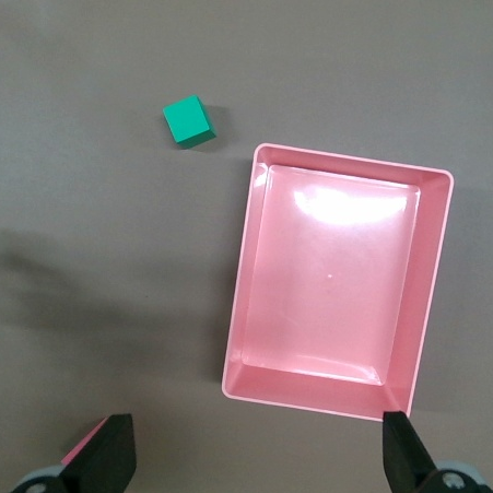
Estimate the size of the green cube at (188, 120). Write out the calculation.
Physical size ≈ 5.8 cm
Edge pixels: (180, 101), (198, 143)
Size in pixels = √((198 − 180)² + (143 − 101)²) = 46 px
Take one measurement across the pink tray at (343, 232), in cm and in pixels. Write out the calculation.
Physical size ≈ 32.4 cm
Edge pixels: (317, 410), (355, 158)
Size in pixels = √((355 − 317)² + (410 − 158)²) = 255 px
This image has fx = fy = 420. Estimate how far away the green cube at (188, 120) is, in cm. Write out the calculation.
Distance = focal length × physical size / size in pixels = 420 × 5.8 / 46 = 53.0 cm
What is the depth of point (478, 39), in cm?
57.7
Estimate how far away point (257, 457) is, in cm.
65.0
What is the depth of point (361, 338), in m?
0.624
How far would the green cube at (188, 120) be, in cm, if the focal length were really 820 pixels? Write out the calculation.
Distance = focal length × physical size / size in pixels = 820 × 5.8 / 46 = 103.4 cm
